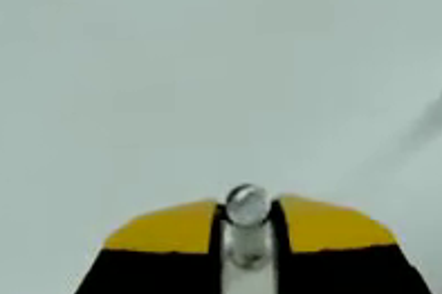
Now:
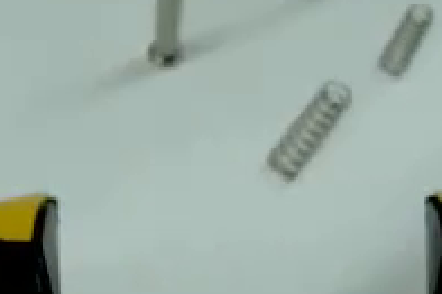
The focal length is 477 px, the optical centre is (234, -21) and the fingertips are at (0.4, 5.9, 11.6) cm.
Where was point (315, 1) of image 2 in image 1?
[439, 118]
